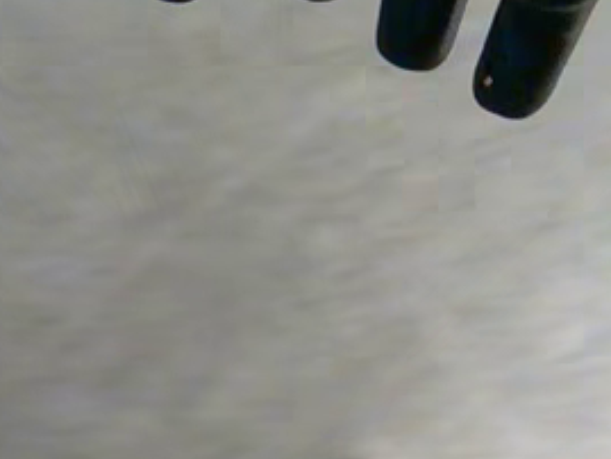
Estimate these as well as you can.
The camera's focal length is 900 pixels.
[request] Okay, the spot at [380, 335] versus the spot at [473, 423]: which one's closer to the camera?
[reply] The spot at [380, 335]
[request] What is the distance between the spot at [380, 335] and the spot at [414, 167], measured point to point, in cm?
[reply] 21.6 cm
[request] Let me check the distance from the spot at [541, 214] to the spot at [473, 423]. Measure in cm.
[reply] 32.0 cm
